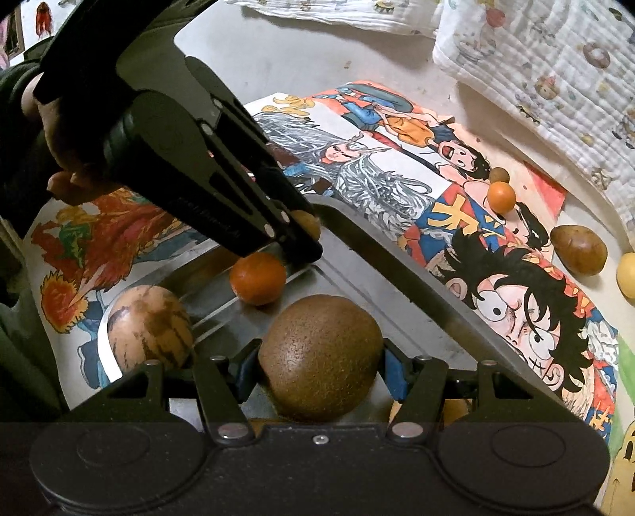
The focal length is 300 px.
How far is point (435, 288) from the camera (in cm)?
19.4
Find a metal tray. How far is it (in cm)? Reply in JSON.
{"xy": [360, 266], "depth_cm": 21.2}
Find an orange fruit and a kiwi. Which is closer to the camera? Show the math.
Orange fruit: at (258, 276), depth ≈ 16.7 cm
Kiwi: at (320, 350), depth ≈ 11.4 cm
Depths: 11.4 < 16.7
Closer: kiwi
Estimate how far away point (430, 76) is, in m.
0.345
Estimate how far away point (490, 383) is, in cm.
7.1
